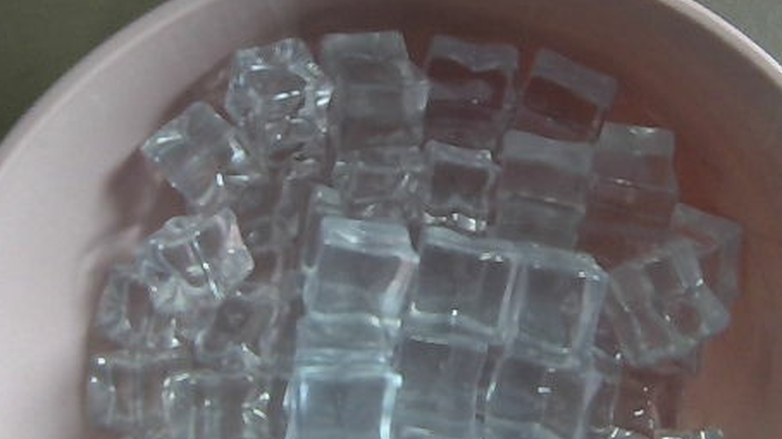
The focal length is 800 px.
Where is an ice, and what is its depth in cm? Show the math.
Pixel: (565, 102)
Edges: (523, 85), (604, 116)
Apparent span = √((604 - 523)² + (116 - 85)²) = 87 px
Physical span ≈ 2.2 cm
Depth = focal length · physical span / apparent span = 800 · 2.2 / 87 = 20.2 cm
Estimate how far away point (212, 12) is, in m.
0.151
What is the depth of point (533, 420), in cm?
19.8
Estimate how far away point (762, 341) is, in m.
0.211
